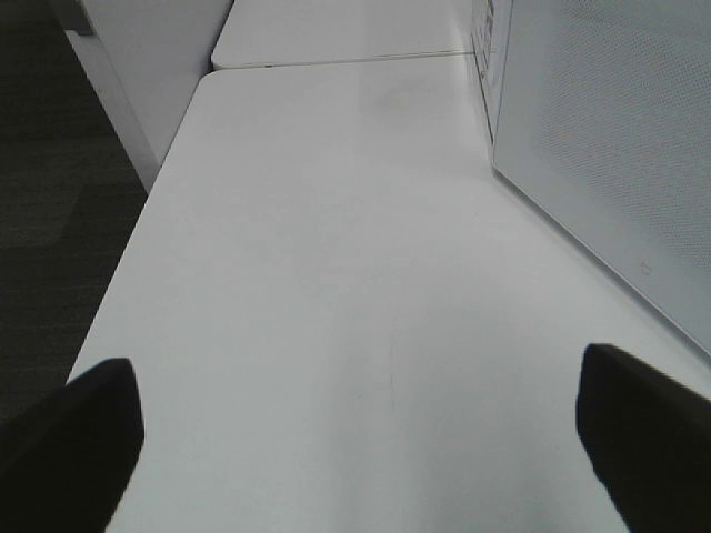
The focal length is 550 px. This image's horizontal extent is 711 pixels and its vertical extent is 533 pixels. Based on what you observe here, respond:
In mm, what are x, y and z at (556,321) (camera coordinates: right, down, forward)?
(154, 60, 419)

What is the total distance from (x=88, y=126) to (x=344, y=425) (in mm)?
1938

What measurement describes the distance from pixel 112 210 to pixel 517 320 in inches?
59.07

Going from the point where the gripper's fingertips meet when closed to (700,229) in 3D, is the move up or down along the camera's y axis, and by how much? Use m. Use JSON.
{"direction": "up", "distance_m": 0.040}

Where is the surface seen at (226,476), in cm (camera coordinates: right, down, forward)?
(-8.3, 15.4, 36.2)

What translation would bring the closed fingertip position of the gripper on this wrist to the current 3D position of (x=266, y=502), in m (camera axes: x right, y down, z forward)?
(-0.055, 0.132, 0.228)

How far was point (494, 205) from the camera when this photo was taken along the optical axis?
50.9cm

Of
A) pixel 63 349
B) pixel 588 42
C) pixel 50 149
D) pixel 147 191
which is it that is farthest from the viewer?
pixel 50 149

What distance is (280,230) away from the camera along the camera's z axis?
51.5 centimetres

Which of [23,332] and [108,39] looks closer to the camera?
[108,39]

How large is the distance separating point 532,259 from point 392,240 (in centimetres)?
12.0

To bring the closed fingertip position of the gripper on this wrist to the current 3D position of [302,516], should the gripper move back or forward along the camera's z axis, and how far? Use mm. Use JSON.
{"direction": "forward", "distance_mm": 220}

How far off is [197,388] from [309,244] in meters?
0.159

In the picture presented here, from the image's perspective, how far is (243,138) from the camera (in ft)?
2.040

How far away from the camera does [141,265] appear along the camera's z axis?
50.1cm

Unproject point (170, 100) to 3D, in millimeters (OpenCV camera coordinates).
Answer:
(-209, -162, 630)

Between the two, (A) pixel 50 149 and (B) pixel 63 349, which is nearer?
(B) pixel 63 349

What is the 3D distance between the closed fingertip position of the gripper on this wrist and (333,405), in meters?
0.281

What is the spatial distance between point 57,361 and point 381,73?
42.18 inches

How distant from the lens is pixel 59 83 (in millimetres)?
2209

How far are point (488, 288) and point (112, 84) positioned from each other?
39.4cm

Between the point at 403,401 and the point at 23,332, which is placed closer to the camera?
the point at 403,401

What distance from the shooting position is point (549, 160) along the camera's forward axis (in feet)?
1.478

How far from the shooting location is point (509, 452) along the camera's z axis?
35.5cm

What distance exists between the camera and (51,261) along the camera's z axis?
1.528m

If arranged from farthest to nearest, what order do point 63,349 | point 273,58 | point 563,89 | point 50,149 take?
point 50,149 → point 63,349 → point 273,58 → point 563,89

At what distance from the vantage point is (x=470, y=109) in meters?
0.617
